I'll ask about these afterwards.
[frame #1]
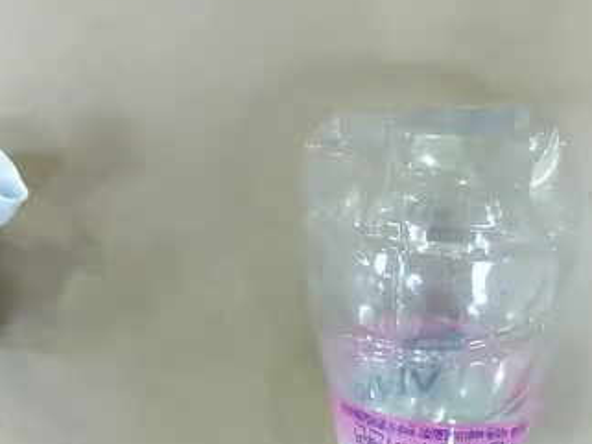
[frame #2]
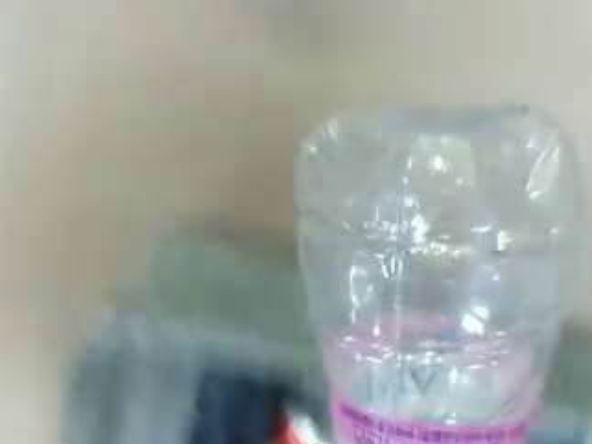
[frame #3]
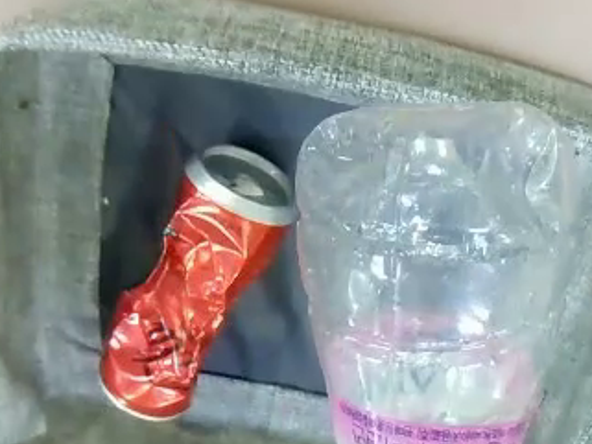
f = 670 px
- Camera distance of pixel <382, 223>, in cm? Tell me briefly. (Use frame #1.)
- Pixel <382, 223> sits about 10.3cm away.
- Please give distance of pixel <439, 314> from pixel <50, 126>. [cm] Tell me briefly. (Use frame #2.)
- Around 25.1cm.
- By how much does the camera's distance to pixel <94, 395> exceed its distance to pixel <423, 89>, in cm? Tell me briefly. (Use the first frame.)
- My estimate is 2.4cm.
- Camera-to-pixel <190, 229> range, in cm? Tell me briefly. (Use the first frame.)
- Looks like 16.1cm.
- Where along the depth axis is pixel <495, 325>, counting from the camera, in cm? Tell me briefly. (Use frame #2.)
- 10.0cm or so.
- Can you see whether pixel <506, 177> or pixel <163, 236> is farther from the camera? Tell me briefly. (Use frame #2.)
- My answer is pixel <163, 236>.
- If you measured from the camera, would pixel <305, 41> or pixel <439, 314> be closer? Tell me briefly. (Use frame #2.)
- Pixel <439, 314> is closer.
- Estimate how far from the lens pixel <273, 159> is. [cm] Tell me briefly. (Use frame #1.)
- It's roughly 15.6cm from the lens.
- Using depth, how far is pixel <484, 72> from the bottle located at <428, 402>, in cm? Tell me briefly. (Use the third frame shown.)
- I'd say 17.6cm.
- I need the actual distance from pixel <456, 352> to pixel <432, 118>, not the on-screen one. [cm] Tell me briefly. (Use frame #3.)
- Roughly 3.8cm in a straight line.
